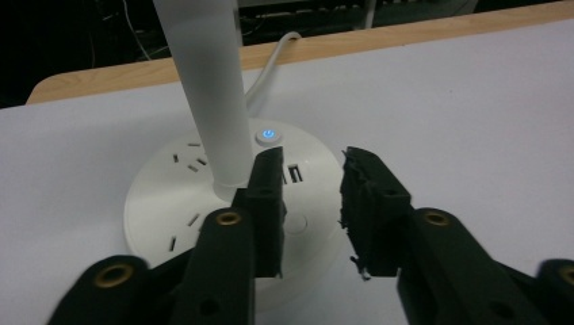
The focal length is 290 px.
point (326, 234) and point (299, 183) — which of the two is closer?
point (326, 234)

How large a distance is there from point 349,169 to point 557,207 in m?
0.165

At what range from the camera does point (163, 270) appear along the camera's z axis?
6.6cm

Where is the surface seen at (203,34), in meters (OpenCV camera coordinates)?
(-0.026, -0.039, 0.090)

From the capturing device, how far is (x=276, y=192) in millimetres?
77

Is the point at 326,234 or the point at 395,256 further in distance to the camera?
the point at 326,234

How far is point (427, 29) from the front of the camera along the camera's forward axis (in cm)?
38.9

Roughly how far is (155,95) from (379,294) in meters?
0.242

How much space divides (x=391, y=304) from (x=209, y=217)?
0.112m

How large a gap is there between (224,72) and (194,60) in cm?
1.1

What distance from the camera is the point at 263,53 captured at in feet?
1.170

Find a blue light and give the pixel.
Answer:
[268, 136]

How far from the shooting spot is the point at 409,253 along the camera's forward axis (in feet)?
0.237

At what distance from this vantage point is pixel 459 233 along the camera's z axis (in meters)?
0.067

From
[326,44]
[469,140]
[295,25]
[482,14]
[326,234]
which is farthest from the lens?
[295,25]

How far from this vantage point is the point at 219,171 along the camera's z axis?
0.137m

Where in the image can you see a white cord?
(275, 54)

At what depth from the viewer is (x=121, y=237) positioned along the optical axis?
0.170m

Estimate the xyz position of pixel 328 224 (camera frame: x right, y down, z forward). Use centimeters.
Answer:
(1.9, 2.9, 13.9)
